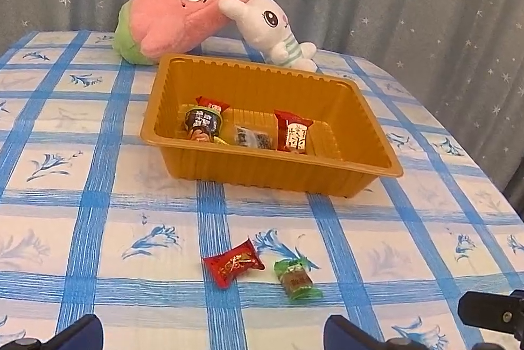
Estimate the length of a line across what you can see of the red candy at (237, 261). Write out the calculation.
Actual size ≈ 4.5 cm
Opposite edges: (210, 275), (257, 252)
Size in pixels = √((257 - 210)² + (275 - 252)²) = 52 px
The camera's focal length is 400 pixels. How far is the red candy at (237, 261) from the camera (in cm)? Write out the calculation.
Depth = focal length · actual size / size in pixels = 400 · 4.5 / 52 = 34.6 cm
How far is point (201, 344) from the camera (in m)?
0.292
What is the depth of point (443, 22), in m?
0.822
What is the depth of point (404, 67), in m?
0.937
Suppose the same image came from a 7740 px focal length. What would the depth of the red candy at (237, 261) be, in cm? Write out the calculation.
Depth = focal length · actual size / size in pixels = 7740 · 4.5 / 52 = 669.8 cm
